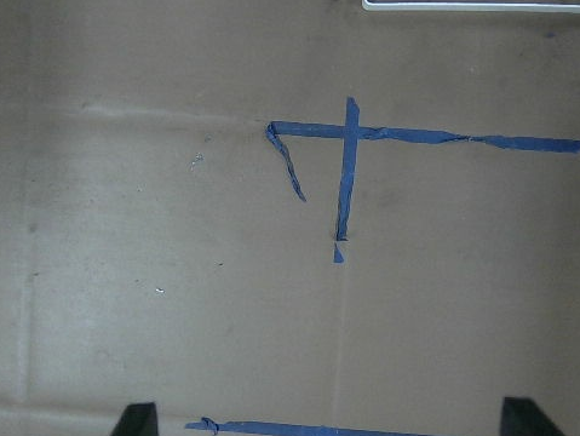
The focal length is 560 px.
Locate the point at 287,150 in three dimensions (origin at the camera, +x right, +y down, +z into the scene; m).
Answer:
(-0.002, -0.052, 0.435)

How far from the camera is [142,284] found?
1.461 ft

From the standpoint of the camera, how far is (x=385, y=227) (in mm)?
439

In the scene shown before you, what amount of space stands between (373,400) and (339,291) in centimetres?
9.2

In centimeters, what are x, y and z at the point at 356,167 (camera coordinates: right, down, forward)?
(5.1, -3.9, 43.5)

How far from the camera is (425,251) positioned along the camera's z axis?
1.444ft

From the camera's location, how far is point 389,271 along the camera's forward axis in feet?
1.450

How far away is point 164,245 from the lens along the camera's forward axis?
442mm

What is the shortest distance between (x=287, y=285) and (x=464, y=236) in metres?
0.143

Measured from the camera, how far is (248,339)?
1.471 feet

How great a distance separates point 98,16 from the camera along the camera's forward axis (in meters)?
0.427

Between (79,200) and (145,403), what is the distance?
17.2 centimetres

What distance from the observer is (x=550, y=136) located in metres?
0.431

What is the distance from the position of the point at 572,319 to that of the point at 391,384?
150mm

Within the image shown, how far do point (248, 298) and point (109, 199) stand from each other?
134 mm

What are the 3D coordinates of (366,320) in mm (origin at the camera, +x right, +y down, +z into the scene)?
(60, 81, 446)

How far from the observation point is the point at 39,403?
455mm
